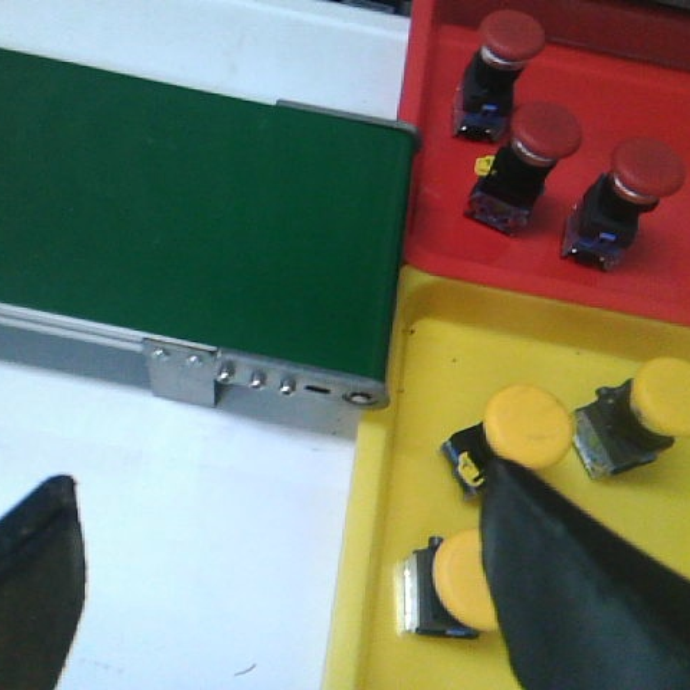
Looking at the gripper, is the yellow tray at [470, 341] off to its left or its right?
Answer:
right
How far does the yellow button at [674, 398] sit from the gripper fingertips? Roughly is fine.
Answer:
26 centimeters
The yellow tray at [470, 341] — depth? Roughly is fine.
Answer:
40 centimeters
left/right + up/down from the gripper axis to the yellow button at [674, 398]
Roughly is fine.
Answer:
17 centimeters right, 7 centimeters down
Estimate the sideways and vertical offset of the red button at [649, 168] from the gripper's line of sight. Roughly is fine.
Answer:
19 centimeters right, 2 centimeters up
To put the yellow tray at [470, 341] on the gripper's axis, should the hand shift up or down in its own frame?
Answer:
down
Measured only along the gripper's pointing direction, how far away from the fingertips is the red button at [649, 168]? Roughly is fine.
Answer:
28 centimeters
